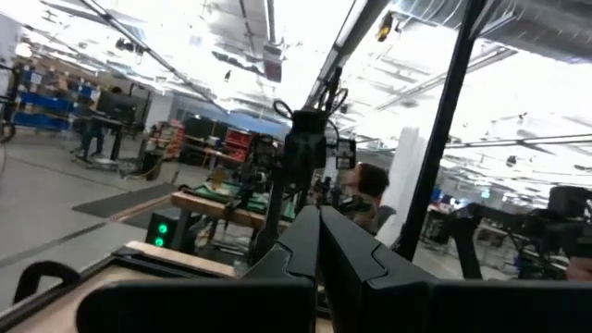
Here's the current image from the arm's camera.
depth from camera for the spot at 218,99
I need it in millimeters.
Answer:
About 5770 millimeters.
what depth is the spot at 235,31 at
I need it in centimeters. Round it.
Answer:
About 469 centimeters.
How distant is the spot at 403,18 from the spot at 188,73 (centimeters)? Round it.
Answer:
About 414 centimeters.
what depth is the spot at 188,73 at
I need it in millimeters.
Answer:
About 5741 millimeters.
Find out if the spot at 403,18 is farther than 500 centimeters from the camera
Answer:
No.
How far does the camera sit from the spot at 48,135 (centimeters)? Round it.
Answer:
About 550 centimeters.
